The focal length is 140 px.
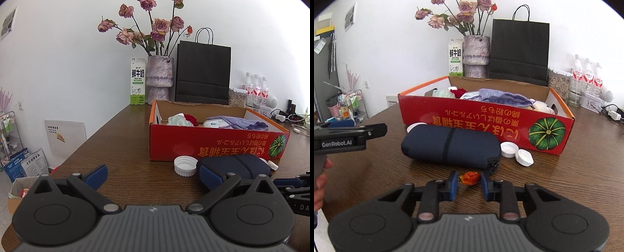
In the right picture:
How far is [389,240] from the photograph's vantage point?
0.120ft

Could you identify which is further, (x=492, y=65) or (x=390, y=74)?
(x=390, y=74)

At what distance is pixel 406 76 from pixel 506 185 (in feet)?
3.672

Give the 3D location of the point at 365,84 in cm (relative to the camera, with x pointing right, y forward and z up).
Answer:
(-116.4, 121.5, 61.8)

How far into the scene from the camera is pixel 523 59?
0.506 meters

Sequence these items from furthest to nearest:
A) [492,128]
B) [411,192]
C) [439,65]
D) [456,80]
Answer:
[439,65] → [456,80] → [492,128] → [411,192]

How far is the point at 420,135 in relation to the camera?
7.86 inches

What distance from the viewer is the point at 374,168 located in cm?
19.0

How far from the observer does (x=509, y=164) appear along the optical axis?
200 mm

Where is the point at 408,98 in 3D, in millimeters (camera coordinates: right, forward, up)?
(-119, 256, 80)

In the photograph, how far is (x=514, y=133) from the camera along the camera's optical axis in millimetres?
219

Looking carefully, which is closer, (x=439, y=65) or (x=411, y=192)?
(x=411, y=192)

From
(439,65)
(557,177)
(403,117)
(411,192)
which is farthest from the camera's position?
(439,65)

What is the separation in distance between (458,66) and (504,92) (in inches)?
21.32

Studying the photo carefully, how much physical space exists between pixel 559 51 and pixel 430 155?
71.7 centimetres

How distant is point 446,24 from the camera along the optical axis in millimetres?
490

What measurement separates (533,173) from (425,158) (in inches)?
5.93

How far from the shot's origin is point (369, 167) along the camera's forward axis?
190 millimetres

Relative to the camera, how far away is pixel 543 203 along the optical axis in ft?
0.205

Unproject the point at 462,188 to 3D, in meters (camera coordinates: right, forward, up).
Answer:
(-0.009, 0.169, -0.059)

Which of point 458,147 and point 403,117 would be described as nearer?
point 458,147

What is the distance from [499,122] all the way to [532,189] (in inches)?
5.93

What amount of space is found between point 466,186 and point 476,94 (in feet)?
0.581
